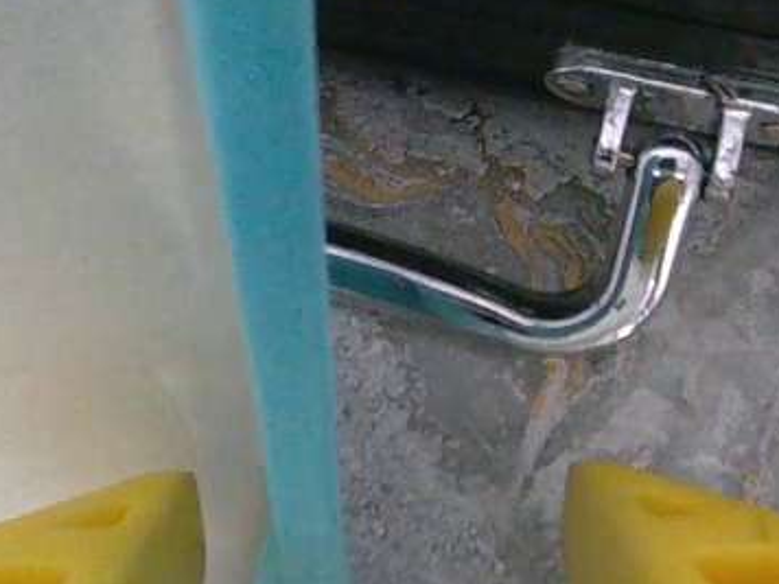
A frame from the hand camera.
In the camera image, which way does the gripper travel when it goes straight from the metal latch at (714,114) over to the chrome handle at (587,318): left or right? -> left
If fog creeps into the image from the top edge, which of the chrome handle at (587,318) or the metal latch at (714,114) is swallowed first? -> the metal latch
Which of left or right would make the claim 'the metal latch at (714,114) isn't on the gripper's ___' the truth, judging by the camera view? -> left
